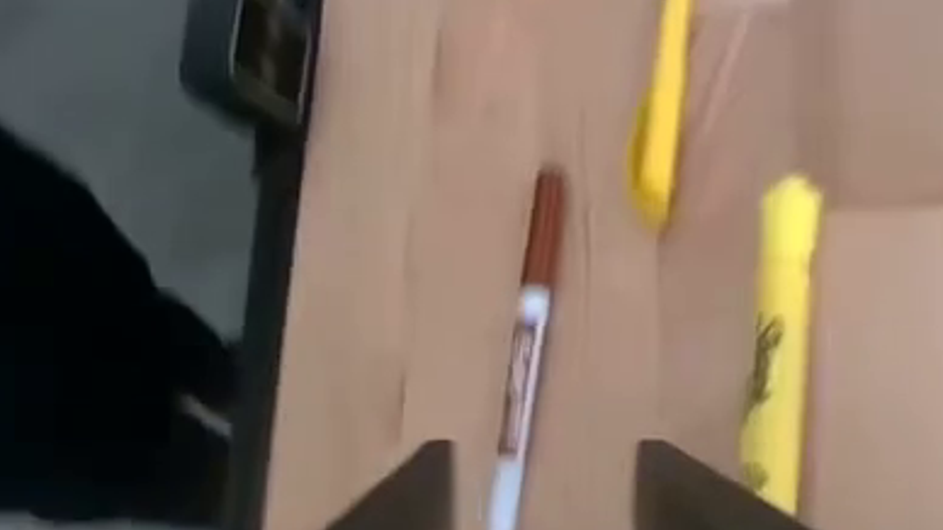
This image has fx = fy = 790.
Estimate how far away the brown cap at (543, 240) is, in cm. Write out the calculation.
Actual span ≈ 4.2 cm
Opposite edges: (537, 282), (554, 169)
Span in the image = sqrt((554 - 537)^2 + (282 - 169)^2) = 114 px
Depth = focal length * actual span / span in the image = 790 * 4.2 / 114 = 29.1 cm
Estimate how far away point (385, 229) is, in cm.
31.4
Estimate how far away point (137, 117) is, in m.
1.48
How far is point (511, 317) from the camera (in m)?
0.29
